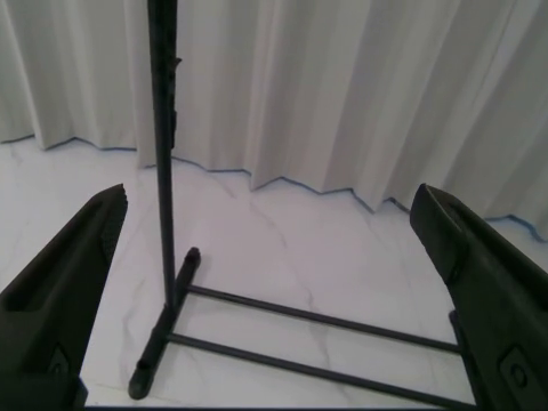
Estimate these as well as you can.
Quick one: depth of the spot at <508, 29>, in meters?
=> 0.990 meters
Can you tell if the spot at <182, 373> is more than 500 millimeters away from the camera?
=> yes
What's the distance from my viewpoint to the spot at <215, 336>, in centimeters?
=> 85.1 centimeters
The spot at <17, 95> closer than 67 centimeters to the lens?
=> no
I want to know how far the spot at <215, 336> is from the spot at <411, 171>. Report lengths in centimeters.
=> 84.0 centimeters
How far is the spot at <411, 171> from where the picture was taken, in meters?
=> 1.274 meters
